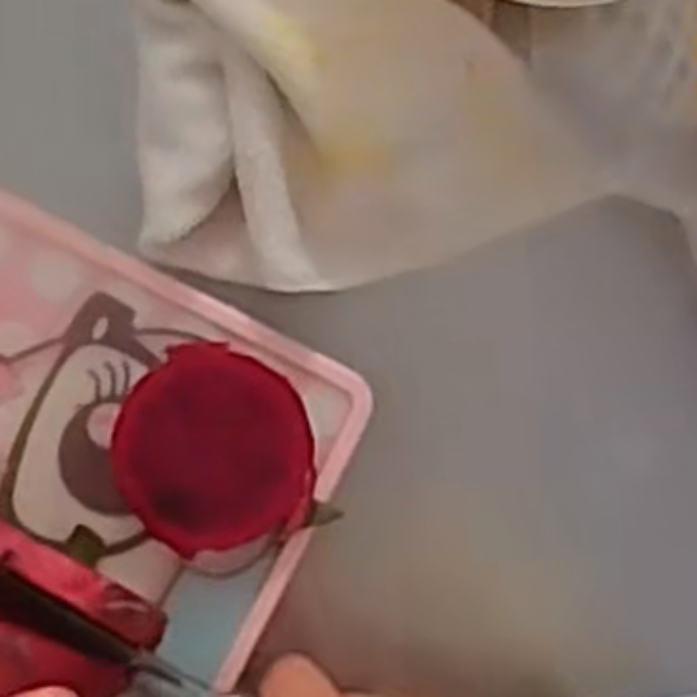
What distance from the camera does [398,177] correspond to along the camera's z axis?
1.604 ft

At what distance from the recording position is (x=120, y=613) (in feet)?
1.40

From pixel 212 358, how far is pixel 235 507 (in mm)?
54

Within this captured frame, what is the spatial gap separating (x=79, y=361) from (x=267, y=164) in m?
0.10

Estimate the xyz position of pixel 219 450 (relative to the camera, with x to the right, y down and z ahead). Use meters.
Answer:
(-0.045, 0.035, 0.484)

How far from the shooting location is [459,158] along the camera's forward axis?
490 millimetres

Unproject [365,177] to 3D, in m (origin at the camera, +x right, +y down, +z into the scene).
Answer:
(0.006, -0.062, 0.485)

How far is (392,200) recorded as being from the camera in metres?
0.49

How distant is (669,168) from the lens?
1.615ft

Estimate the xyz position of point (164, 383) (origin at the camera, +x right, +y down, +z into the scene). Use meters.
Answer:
(-0.065, 0.012, 0.478)

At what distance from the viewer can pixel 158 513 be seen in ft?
1.58

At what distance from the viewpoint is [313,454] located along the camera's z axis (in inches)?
19.42

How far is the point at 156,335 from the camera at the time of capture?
19.31 inches

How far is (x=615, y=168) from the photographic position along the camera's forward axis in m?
0.49

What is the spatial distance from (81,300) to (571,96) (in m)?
0.19

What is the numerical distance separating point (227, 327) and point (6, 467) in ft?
0.30
